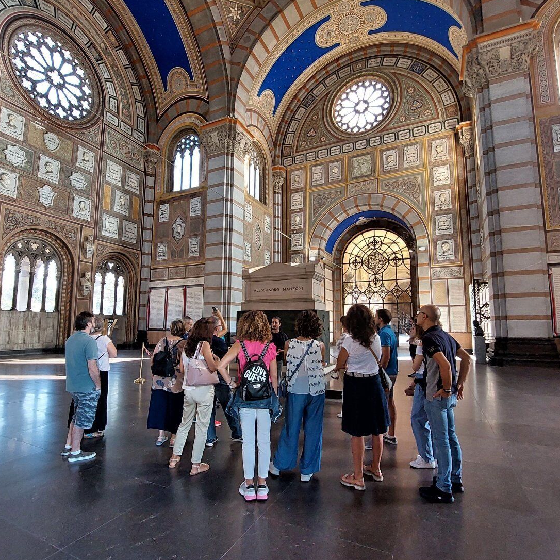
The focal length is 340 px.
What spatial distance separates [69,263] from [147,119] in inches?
328

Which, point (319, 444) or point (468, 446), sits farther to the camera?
point (468, 446)

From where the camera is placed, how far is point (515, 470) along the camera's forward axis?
2.84 meters

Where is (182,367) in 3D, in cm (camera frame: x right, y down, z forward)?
(-91, 82, 310)

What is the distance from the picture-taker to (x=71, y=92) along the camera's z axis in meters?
13.4

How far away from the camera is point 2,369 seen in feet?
26.1

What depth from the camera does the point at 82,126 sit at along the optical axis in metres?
13.4

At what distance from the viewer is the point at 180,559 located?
1725mm

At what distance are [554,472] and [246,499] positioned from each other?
2517 millimetres

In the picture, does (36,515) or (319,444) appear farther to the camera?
(319,444)

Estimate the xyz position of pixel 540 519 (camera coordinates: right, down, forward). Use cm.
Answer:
(163, 150, 214)

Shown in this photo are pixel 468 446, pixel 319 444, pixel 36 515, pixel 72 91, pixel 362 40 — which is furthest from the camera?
pixel 362 40

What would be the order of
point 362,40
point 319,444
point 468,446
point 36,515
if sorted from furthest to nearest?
point 362,40 → point 468,446 → point 319,444 → point 36,515

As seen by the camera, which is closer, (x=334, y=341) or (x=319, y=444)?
(x=319, y=444)

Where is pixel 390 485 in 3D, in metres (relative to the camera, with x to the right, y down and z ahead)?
(0.85, 1.59, 2.62)

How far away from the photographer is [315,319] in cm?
282

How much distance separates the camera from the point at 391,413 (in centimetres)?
362

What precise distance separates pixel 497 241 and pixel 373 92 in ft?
36.1

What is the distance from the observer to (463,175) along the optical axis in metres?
14.4

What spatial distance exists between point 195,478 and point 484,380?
6282mm

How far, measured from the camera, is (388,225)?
20.2 m

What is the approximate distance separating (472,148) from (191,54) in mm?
12310

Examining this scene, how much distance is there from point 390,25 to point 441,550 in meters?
18.4
